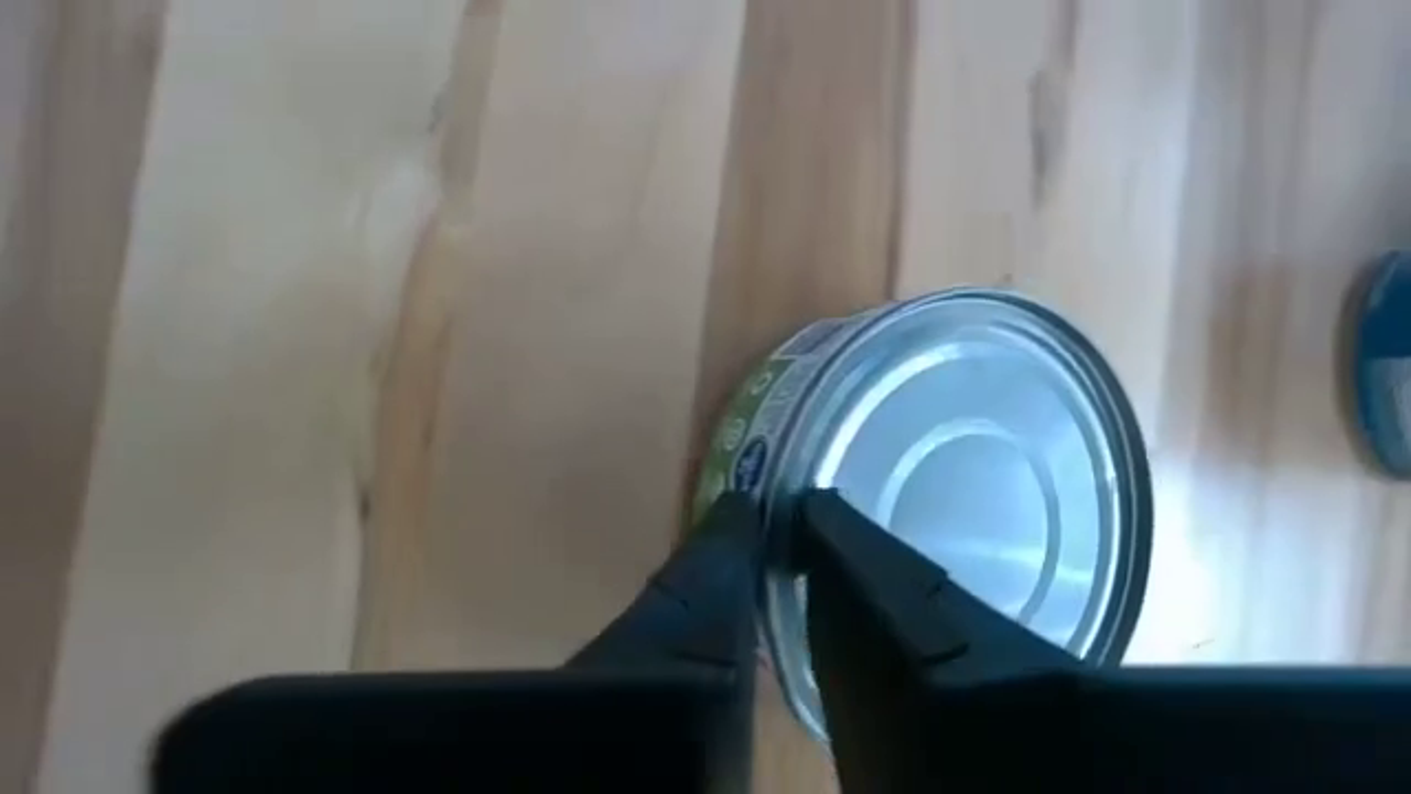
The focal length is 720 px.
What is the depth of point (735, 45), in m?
0.130
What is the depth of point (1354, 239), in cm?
20.7
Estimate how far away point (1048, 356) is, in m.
0.126
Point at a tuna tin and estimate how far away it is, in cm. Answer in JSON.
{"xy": [938, 404], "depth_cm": 11.9}
